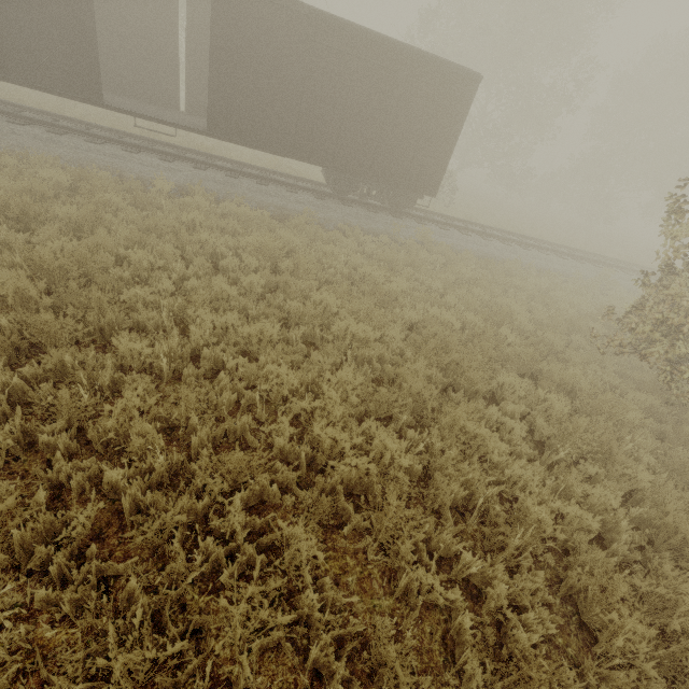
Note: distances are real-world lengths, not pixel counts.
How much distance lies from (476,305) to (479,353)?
326 cm

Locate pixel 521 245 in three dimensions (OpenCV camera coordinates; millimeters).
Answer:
(7868, -4376, 15305)

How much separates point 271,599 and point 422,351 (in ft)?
14.5

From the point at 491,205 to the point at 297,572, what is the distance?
3097cm

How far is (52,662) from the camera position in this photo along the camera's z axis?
93.6 inches

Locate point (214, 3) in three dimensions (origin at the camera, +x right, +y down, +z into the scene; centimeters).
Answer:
(-336, -882, 891)

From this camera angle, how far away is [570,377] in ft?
21.7

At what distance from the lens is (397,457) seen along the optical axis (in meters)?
3.96

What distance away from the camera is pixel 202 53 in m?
12.0

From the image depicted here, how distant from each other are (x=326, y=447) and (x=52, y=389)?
3104mm

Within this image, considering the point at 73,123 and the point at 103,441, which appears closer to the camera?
the point at 103,441

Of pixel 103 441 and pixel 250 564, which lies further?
pixel 103 441

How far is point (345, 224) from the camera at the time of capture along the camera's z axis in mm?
11750

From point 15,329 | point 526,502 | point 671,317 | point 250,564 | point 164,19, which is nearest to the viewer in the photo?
point 250,564

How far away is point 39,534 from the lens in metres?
2.76

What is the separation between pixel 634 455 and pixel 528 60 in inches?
1059

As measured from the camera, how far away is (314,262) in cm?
836

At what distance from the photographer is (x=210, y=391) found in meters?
4.50

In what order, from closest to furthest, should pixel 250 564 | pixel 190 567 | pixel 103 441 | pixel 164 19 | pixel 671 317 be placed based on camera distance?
1. pixel 190 567
2. pixel 250 564
3. pixel 103 441
4. pixel 671 317
5. pixel 164 19

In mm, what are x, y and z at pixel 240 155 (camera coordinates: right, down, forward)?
(-5315, -9666, 17625)

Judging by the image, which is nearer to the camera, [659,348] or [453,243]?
[659,348]

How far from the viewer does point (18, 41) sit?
347 inches
